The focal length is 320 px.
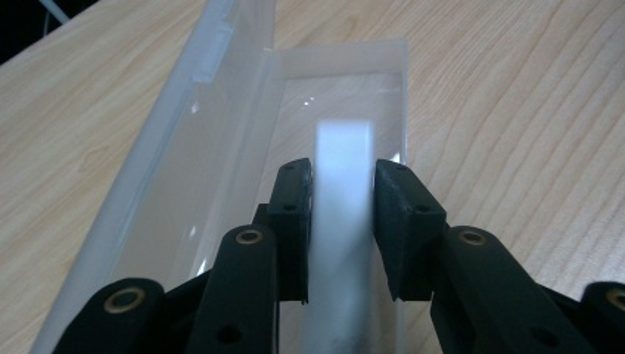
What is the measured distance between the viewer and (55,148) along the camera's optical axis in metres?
0.211

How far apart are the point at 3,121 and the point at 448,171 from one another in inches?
12.36

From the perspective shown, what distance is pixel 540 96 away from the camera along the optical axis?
0.483 ft

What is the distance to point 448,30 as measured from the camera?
182 mm

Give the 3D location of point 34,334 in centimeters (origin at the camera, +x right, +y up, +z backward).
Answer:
(-12.7, -7.2, -14.6)

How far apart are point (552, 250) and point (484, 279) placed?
0.260 ft

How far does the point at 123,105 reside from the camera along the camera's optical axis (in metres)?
0.217

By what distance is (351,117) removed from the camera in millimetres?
165

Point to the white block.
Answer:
(342, 177)

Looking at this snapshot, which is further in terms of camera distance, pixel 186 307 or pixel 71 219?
pixel 71 219

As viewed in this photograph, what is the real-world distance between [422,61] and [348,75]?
0.041 metres

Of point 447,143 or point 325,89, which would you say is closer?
point 447,143

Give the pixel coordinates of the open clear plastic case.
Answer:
[221, 185]

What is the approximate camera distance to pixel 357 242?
84 mm

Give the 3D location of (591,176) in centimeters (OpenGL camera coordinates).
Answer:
(10.9, 0.0, -12.4)

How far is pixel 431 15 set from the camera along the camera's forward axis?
19.2cm

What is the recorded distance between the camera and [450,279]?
0.063 m

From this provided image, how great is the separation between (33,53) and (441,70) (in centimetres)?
34.5

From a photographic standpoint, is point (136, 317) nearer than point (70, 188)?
Yes
